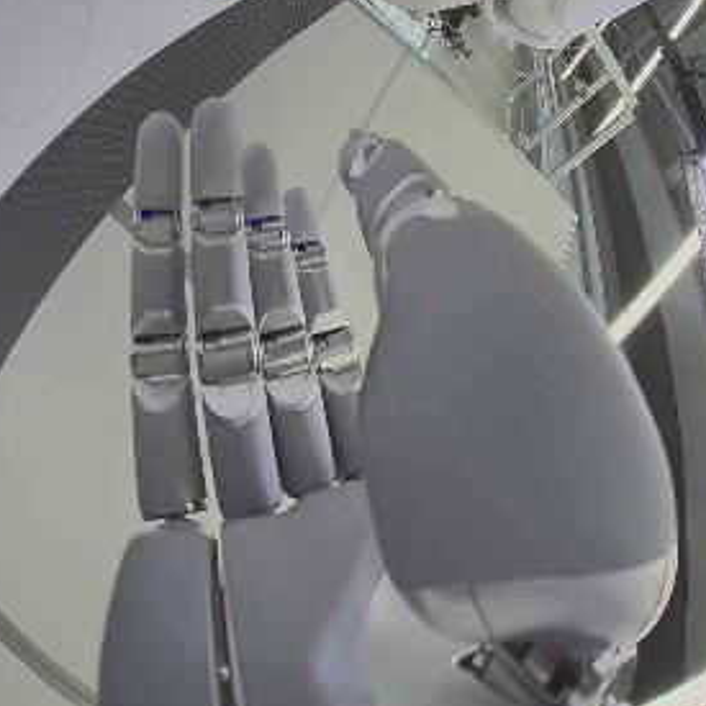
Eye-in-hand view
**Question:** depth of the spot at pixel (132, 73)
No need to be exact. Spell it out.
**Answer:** one hundred eighty-eight millimetres

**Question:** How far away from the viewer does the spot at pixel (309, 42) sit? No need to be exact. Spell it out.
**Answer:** one thousand sixty-one millimetres

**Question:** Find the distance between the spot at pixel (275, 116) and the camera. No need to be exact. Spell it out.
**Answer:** one thousand one hundred twenty-eight millimetres

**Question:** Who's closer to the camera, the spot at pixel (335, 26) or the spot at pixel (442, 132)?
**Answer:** the spot at pixel (335, 26)

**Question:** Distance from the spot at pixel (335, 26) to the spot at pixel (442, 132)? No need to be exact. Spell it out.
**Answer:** five hundred forty-two millimetres

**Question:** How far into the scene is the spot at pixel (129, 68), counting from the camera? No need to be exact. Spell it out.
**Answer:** one hundred seventy-nine millimetres

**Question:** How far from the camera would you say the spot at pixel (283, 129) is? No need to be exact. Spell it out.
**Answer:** one thousand one hundred forty-nine millimetres

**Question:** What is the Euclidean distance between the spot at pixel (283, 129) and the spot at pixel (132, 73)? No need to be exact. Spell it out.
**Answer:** one thousand eighty-five millimetres

